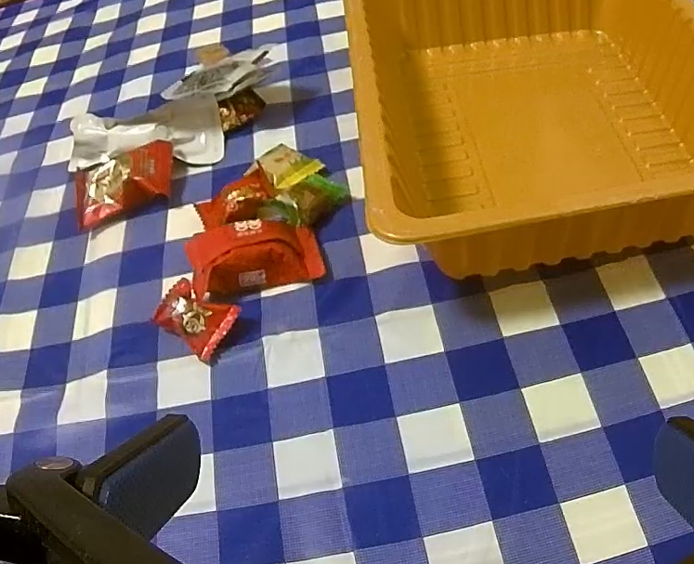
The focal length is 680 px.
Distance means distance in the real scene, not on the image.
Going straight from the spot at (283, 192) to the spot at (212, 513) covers 0.186 m.
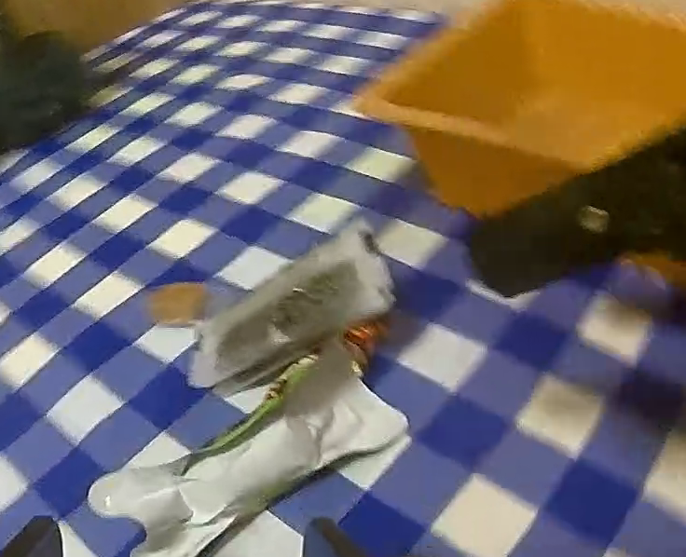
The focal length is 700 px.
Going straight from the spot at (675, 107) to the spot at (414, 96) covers 0.190 m.
